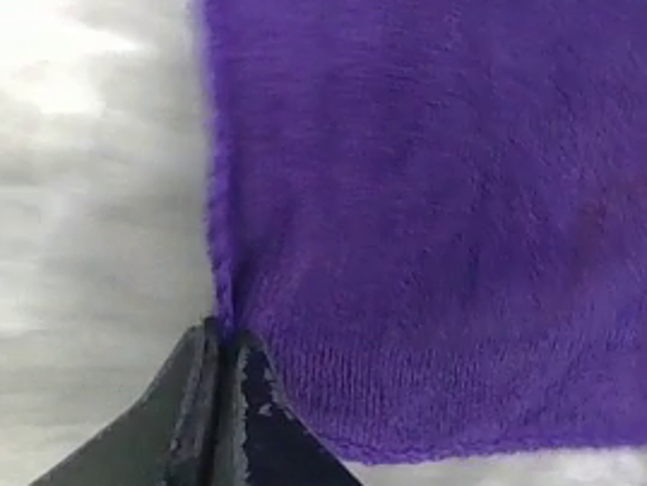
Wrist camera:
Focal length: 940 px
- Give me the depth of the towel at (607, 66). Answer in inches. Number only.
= 5.8
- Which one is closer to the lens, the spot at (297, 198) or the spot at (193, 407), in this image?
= spot at (193, 407)
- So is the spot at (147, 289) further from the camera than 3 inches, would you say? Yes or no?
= yes
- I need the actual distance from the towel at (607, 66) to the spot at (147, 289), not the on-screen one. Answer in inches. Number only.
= 3.1
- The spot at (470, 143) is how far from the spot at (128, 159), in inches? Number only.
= 2.1
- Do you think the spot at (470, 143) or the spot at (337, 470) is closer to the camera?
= spot at (337, 470)
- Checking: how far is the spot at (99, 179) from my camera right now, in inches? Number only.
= 5.5
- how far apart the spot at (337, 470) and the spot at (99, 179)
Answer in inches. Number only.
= 2.6
